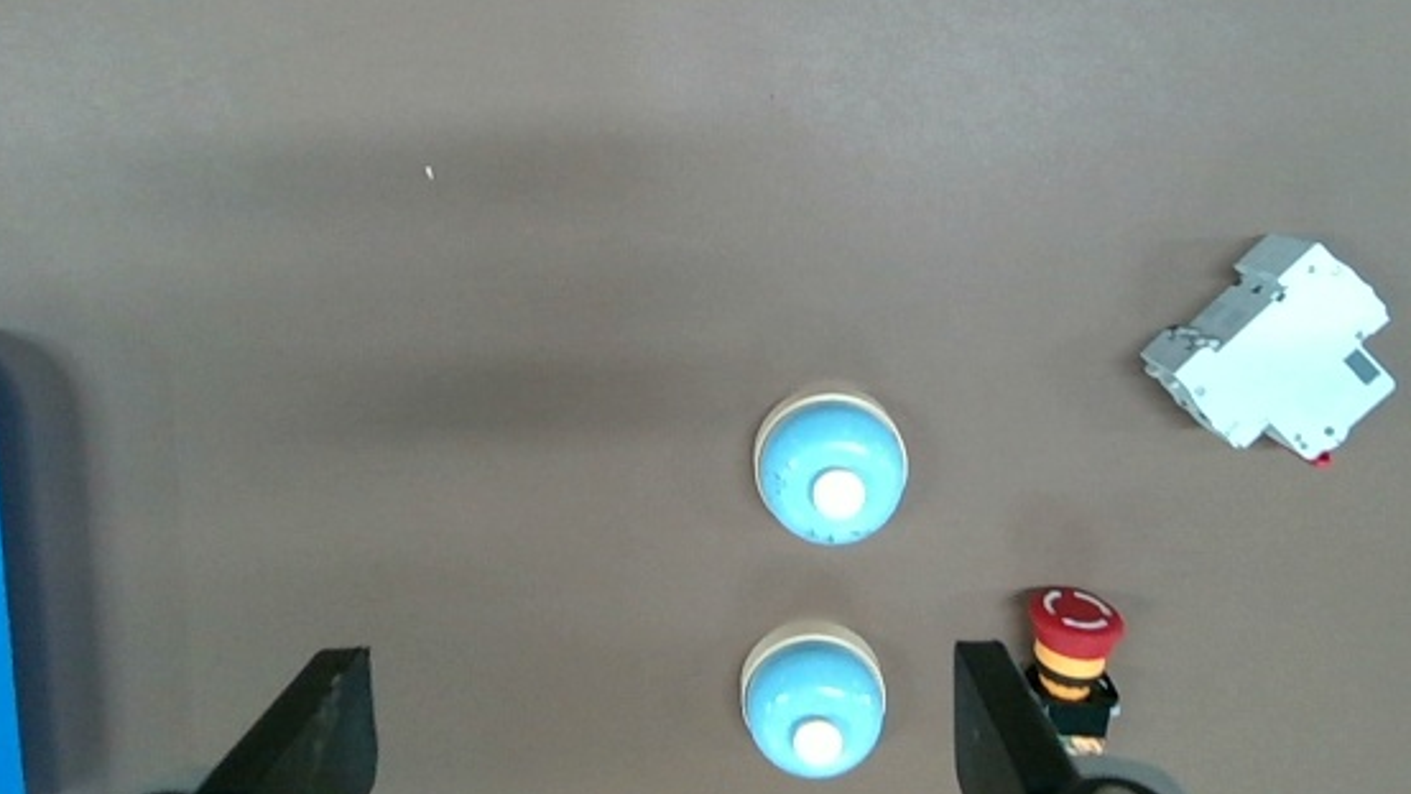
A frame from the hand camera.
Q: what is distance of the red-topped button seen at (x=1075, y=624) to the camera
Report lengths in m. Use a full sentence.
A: The range from the camera to the red-topped button seen at (x=1075, y=624) is 0.407 m.
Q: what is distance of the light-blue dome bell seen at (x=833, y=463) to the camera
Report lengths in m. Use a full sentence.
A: The range from the camera to the light-blue dome bell seen at (x=833, y=463) is 0.388 m.
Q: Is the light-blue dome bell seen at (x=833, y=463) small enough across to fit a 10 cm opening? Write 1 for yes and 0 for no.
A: 1
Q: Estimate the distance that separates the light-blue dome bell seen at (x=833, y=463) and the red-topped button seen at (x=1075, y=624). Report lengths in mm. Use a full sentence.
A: Between the light-blue dome bell seen at (x=833, y=463) and the red-topped button seen at (x=1075, y=624), the distance is 125 mm.
